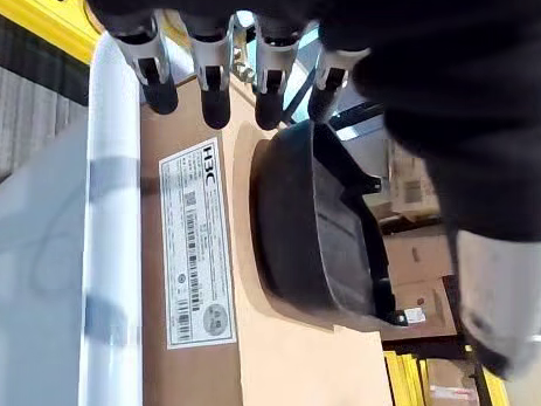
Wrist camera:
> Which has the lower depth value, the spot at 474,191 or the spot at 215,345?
The spot at 474,191
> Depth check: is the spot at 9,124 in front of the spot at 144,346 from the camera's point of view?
No
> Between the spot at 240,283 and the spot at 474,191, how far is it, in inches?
Around 5.6 in
